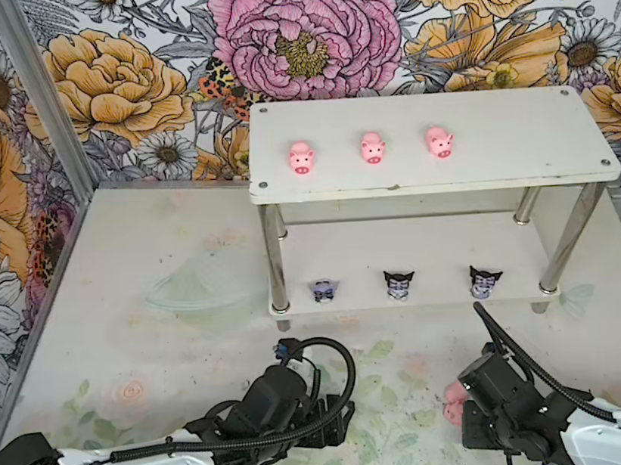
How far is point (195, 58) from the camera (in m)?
1.032
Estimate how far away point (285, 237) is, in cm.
105.2
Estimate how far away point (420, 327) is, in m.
1.014
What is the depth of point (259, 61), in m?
1.044
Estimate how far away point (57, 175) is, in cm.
115.0
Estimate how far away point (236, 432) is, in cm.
68.5
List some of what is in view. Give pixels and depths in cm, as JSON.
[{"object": "black white kuromi toy", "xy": [398, 283], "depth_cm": 93.7}]
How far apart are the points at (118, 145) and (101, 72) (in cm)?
17.7
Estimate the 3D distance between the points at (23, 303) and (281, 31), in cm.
66.2
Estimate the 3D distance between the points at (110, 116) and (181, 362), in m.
0.507
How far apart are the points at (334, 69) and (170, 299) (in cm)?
51.4
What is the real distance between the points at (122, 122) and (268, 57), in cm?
33.3
